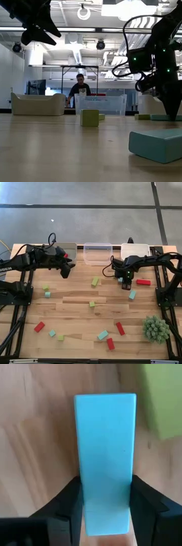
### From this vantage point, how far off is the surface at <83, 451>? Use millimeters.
That's 84mm.

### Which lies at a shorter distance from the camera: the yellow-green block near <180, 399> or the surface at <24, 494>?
Going with the yellow-green block near <180, 399>.

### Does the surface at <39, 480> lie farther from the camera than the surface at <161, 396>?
Yep.

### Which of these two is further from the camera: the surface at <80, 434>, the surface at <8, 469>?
Probably the surface at <8, 469>.

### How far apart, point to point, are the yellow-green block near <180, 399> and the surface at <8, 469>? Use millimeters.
My estimate is 110mm.

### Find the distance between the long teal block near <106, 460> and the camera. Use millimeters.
86mm, roughly.

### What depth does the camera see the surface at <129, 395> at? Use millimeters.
Maybe 74mm.

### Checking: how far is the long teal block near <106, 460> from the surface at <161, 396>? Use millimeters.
Roughly 41mm in a straight line.

